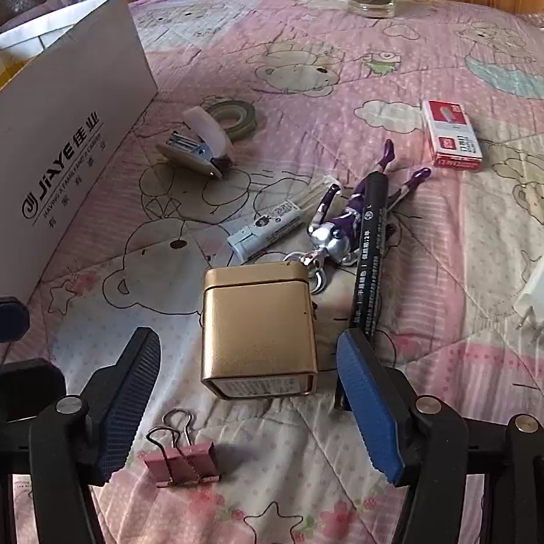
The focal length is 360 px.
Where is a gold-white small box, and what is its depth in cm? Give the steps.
Position in the image: (258, 339)
Edge pixels: (202, 335), (312, 326)
Span in the image = √((312 - 202)² + (335 - 326)²) = 110 px
Physical span ≈ 4.5 cm
Distance = focal length × physical span / span in the image = 360 × 4.5 / 110 = 14.7 cm
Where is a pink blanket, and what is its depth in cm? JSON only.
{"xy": [297, 523], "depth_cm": 12.5}
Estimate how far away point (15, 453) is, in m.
0.06
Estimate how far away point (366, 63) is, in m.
0.32
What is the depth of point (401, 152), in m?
0.24
